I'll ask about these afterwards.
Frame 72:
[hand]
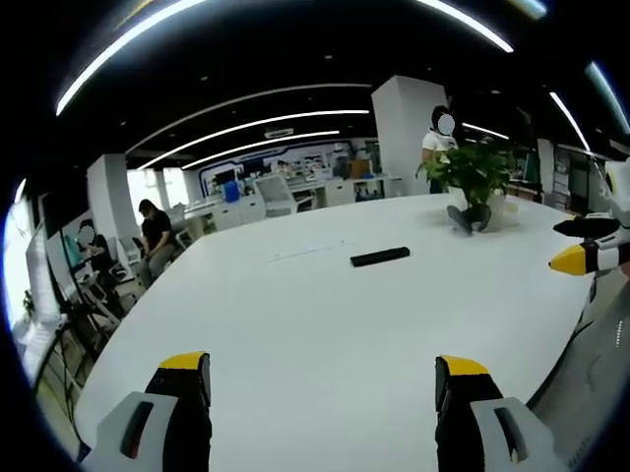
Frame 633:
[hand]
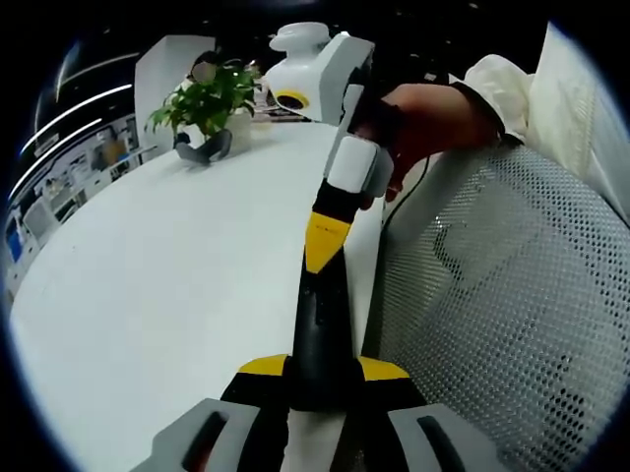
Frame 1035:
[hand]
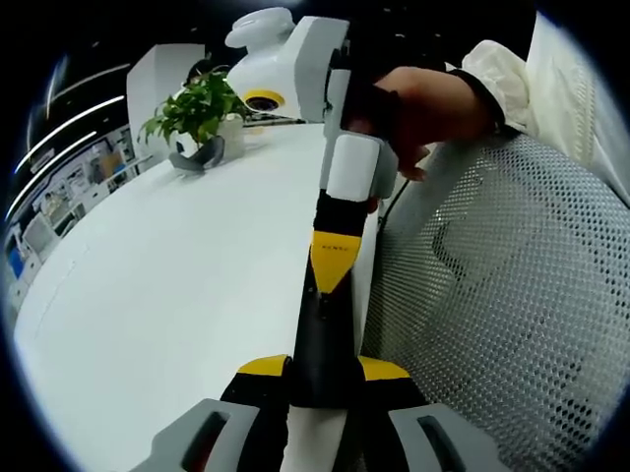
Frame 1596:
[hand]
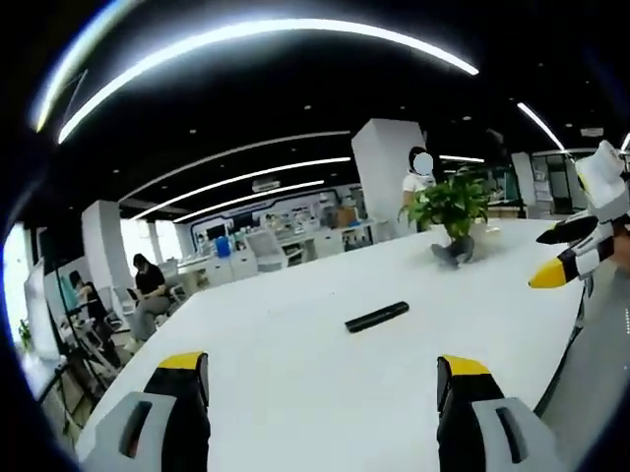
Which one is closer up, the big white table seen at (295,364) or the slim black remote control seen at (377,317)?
The big white table
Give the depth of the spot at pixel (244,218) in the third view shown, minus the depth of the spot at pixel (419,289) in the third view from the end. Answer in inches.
4.3 inches
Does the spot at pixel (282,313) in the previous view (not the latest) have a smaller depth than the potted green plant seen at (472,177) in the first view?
Yep
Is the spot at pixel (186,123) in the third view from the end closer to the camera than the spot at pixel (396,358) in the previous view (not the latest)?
Nope
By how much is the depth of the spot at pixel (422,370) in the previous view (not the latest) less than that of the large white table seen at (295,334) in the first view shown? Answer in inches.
7.5 inches
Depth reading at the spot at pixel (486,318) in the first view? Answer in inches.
9.6 inches
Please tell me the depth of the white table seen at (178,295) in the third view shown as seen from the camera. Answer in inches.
6.4 inches
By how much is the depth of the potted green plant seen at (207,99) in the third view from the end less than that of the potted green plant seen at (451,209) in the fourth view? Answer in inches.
9.3 inches
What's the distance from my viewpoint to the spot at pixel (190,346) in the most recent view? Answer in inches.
17.3 inches
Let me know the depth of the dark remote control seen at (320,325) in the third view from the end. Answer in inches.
4.6 inches
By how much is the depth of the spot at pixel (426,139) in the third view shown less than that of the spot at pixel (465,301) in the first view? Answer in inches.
7.0 inches
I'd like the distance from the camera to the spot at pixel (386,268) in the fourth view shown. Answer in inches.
30.7 inches
